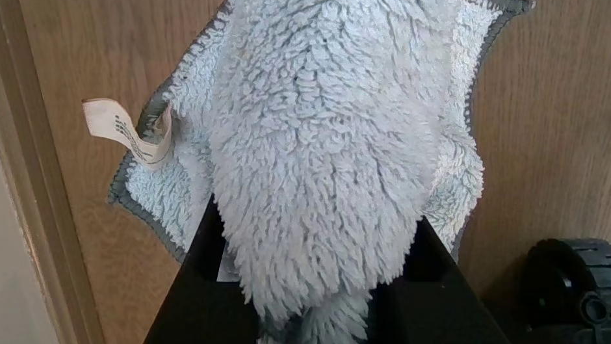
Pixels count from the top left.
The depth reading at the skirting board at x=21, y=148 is 40.1 cm.
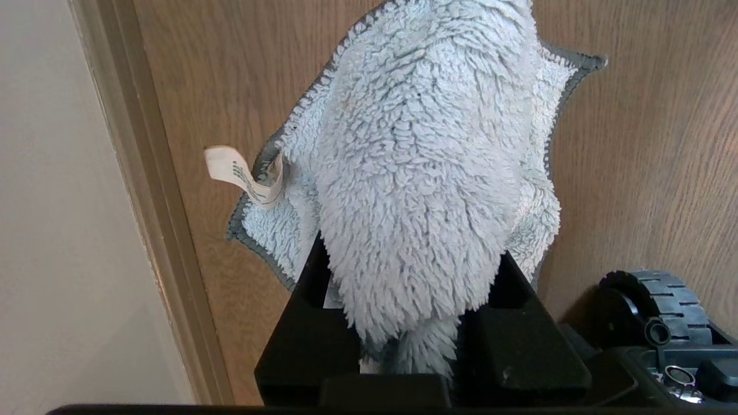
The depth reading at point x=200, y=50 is 41.9 cm.
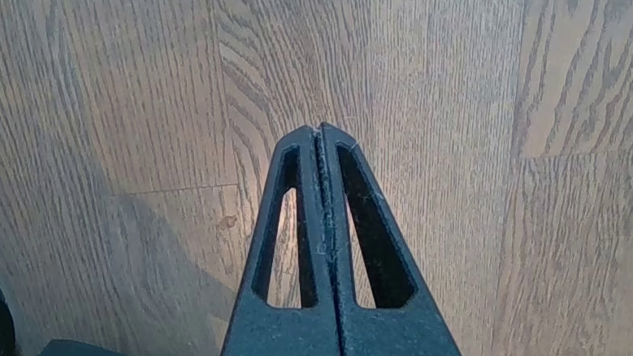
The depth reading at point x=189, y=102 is 45.1 cm.
